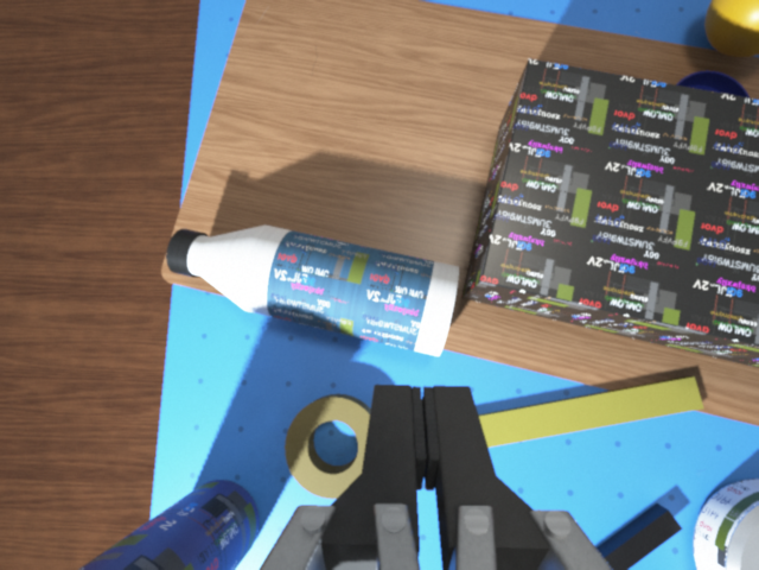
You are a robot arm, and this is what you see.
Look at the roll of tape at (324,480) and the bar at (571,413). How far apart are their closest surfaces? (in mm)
22

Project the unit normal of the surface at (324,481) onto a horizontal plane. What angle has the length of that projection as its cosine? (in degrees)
90

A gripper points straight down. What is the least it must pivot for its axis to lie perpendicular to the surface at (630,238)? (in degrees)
0

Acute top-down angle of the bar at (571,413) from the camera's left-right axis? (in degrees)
11

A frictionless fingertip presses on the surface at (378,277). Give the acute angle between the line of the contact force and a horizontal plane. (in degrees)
75

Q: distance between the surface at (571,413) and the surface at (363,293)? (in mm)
155

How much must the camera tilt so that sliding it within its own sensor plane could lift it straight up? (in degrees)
81

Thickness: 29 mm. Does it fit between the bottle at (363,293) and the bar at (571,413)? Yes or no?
yes

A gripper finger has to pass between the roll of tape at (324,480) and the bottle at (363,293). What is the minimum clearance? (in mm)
40

